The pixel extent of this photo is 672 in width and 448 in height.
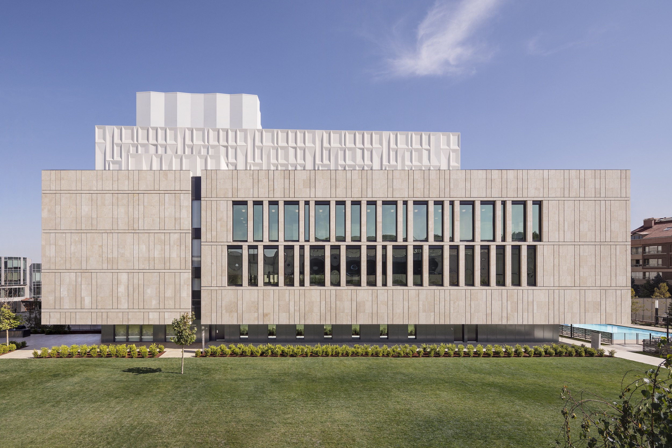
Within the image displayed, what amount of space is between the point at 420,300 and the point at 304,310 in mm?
9488

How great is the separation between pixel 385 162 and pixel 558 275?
24.8 meters

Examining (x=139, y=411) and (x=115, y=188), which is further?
(x=115, y=188)

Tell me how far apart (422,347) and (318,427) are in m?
13.6

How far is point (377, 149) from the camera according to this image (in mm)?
45125

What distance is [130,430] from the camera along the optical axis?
46.1ft

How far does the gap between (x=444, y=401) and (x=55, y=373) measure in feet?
76.1

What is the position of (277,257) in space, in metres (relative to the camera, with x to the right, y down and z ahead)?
(-4.83, 2.77, 27.55)

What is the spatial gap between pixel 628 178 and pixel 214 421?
34167mm

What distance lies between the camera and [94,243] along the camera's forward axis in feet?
88.1

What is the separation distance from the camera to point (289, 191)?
27.3m

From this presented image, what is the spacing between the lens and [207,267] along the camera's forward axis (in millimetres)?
26922

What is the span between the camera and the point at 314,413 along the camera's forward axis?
15406 mm

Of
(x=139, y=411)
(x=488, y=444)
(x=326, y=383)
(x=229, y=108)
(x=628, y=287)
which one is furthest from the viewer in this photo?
(x=229, y=108)

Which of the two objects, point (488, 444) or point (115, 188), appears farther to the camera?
point (115, 188)

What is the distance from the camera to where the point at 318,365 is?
22172mm

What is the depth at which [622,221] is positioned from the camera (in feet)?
88.9

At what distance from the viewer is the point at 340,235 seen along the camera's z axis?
90.7 feet

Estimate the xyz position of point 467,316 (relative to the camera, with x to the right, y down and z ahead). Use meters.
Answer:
(10.70, 7.57, 27.08)

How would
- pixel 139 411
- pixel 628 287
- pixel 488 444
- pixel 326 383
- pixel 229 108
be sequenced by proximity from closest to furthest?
pixel 488 444, pixel 139 411, pixel 326 383, pixel 628 287, pixel 229 108

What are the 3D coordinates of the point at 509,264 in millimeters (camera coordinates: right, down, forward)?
(14290, 3299, 27312)

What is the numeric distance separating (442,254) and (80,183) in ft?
98.9

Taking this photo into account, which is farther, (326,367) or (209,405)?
(326,367)
